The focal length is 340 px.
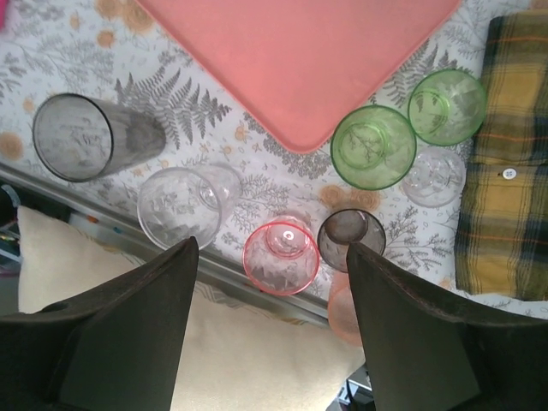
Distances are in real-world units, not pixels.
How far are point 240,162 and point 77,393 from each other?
0.386 meters

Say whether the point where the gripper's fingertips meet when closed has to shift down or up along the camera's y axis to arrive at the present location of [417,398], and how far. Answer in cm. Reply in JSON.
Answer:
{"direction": "down", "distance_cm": 2.7}

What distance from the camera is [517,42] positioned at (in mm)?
347

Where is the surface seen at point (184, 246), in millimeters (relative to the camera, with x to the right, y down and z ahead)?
(-36, 17, 133)

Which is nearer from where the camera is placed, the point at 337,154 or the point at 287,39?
the point at 337,154

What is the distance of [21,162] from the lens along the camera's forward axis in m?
0.479

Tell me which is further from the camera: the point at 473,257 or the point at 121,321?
the point at 473,257

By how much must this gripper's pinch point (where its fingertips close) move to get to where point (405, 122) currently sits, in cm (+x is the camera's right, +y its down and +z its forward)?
(12.6, -9.7, 17.2)

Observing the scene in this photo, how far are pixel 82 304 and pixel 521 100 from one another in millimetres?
433

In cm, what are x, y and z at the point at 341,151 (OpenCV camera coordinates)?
(8.1, -6.6, 41.9)

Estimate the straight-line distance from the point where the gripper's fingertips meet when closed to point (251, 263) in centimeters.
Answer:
24.0

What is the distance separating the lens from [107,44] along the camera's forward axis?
429mm

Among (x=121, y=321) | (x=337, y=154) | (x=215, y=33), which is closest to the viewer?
(x=121, y=321)

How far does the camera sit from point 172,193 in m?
0.330

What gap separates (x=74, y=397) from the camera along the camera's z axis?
0.209ft

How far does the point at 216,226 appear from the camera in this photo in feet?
1.060

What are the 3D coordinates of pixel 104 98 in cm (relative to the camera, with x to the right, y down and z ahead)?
(-22.7, -14.1, 44.4)

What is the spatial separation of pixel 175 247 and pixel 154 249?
1.234 ft

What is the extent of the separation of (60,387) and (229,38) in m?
0.419

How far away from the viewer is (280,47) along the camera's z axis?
40.2 centimetres

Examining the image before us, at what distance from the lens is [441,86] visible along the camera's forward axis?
0.365 metres

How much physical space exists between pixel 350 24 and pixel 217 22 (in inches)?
6.27

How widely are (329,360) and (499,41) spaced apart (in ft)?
1.286

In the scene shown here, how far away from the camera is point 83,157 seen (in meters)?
0.327

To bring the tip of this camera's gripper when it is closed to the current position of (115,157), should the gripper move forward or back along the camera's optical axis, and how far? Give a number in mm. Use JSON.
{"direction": "forward", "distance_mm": 168}

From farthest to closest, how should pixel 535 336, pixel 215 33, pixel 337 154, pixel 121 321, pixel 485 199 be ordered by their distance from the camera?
1. pixel 215 33
2. pixel 485 199
3. pixel 337 154
4. pixel 121 321
5. pixel 535 336

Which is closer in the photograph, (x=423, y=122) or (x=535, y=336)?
(x=535, y=336)
